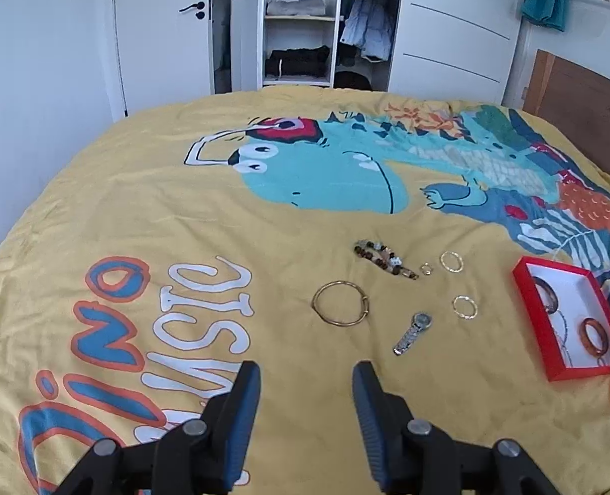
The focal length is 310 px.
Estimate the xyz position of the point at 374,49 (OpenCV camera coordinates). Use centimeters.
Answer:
(34.1, -102.2, 130.7)

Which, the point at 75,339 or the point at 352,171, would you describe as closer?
the point at 75,339

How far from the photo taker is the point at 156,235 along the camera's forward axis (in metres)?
0.439

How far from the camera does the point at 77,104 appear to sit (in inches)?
55.20

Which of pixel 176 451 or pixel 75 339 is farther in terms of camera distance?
pixel 75 339

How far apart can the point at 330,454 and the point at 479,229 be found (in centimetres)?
45.9

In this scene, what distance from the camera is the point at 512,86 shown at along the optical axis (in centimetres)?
134.1

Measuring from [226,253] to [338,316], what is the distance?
0.177 meters

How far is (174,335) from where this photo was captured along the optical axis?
314 mm

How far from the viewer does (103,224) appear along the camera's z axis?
18.17 inches

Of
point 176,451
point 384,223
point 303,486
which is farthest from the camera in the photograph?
point 384,223

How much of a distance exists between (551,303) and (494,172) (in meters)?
0.446

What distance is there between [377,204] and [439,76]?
1335mm

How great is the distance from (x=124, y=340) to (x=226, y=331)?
124 millimetres

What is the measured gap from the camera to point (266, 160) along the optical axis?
0.635m

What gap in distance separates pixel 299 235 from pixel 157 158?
440 millimetres

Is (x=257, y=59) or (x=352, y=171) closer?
(x=352, y=171)

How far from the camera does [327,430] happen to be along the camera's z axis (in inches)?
9.85

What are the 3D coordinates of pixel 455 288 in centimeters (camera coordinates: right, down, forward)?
(21.7, 5.4, 40.5)

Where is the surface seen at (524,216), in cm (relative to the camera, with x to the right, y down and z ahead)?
(48.7, -8.6, 56.2)

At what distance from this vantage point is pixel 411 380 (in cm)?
29.7

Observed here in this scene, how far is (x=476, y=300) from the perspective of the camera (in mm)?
389

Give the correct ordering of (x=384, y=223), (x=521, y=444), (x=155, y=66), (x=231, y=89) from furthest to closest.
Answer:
1. (x=231, y=89)
2. (x=155, y=66)
3. (x=384, y=223)
4. (x=521, y=444)
